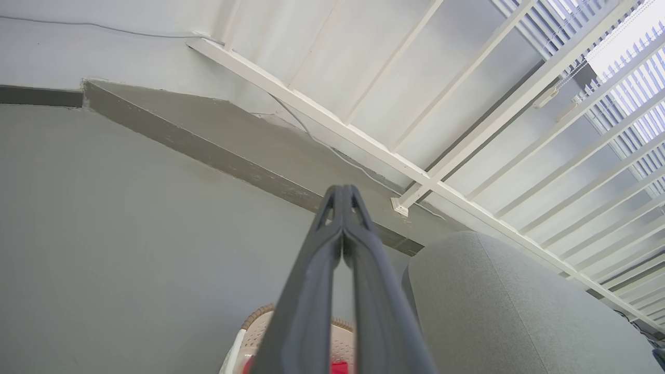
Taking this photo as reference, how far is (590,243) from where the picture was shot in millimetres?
1103

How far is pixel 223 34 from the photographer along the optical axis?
62.6 centimetres

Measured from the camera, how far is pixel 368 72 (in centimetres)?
89.0

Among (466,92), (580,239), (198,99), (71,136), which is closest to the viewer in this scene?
(71,136)

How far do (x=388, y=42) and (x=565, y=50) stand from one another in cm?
49.1

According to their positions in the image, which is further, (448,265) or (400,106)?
(400,106)

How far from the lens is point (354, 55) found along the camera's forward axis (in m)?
0.862

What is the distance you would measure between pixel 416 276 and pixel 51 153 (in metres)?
0.854

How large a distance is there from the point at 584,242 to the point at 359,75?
127.7cm

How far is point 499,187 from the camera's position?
985mm

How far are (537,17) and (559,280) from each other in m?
0.689

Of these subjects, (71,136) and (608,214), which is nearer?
(71,136)

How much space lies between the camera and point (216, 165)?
68.3 cm

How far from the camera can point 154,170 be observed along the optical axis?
579 millimetres

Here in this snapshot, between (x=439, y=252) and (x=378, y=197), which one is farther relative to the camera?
(x=378, y=197)

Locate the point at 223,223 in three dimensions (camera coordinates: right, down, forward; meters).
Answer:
(-0.256, 0.106, 0.592)

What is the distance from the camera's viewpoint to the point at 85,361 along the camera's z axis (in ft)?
1.043

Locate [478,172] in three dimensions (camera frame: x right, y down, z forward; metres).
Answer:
(0.616, -0.024, 1.055)

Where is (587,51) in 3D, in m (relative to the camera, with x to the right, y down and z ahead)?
(0.756, -0.376, 0.699)

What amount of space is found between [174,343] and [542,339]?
61.8 cm

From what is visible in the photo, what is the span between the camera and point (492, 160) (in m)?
1.020

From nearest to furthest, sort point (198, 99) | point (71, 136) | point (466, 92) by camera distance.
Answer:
point (71, 136), point (198, 99), point (466, 92)

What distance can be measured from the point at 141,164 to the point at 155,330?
0.366 m
